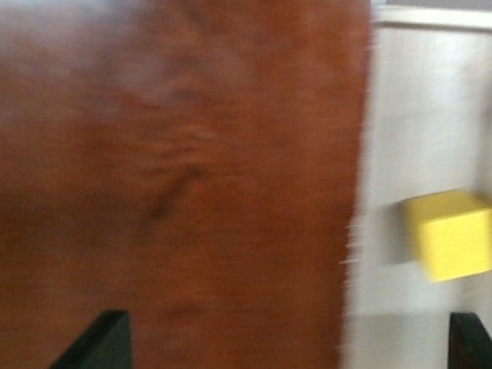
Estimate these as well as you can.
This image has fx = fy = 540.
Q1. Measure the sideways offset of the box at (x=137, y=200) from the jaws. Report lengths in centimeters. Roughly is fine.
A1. left: 10 cm

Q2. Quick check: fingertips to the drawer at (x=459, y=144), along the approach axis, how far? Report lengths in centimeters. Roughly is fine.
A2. 34 cm

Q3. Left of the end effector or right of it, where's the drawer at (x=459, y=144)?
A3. right

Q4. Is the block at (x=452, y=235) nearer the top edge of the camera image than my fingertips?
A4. yes

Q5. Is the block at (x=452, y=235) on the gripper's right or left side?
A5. right

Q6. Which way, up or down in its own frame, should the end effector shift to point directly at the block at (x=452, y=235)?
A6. down

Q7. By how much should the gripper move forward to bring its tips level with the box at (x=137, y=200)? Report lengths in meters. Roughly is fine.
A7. 0.15 m

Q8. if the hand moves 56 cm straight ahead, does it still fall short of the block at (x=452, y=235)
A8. no

